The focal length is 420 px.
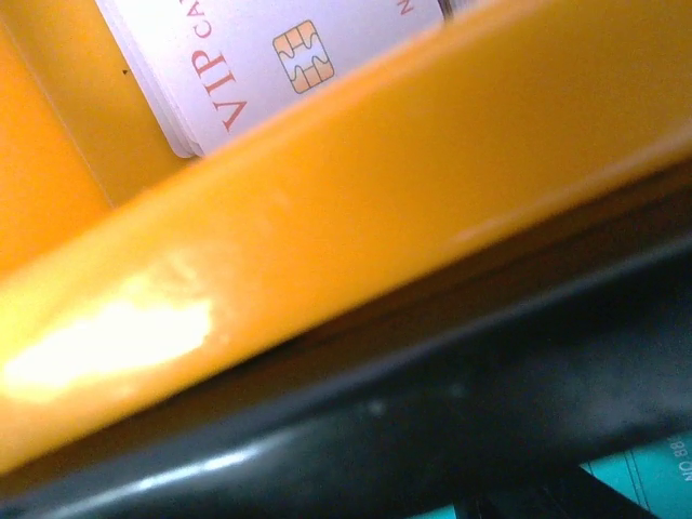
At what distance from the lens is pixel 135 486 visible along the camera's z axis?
47 mm

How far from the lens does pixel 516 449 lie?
0.042 metres

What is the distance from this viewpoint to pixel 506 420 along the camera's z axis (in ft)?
0.135

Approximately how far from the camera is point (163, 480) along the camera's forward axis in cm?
4.6

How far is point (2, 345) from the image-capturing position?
54 mm

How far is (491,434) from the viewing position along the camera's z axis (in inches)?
1.63
